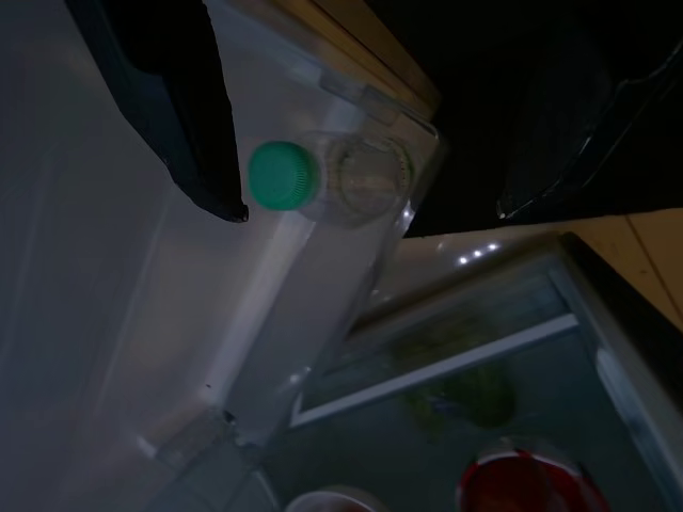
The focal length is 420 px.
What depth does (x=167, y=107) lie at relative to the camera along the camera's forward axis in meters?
0.07

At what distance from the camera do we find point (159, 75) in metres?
0.07

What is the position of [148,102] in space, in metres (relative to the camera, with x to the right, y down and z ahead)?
(-0.032, -0.027, 0.071)

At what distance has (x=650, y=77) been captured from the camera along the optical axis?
0.06 metres

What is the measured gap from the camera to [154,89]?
0.223 ft

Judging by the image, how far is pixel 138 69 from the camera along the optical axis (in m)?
0.07

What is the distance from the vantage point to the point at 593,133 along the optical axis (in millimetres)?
72

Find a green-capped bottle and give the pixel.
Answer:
(320, 176)

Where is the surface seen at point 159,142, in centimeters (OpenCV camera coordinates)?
(-3.4, -2.3, 7.9)

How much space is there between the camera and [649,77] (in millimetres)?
62

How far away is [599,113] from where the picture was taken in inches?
2.76
